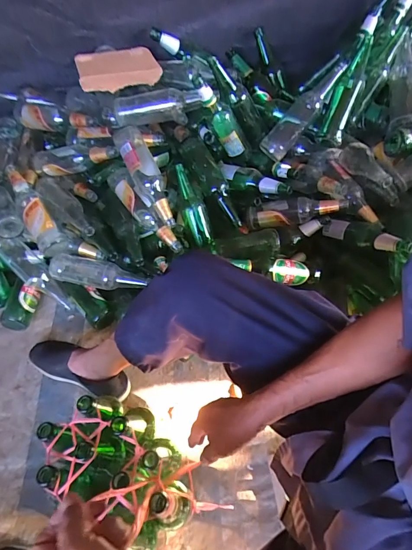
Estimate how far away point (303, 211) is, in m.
0.855
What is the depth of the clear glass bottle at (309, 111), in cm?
85.3
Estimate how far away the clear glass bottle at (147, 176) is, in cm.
83.4
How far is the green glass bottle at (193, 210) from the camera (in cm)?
86.6
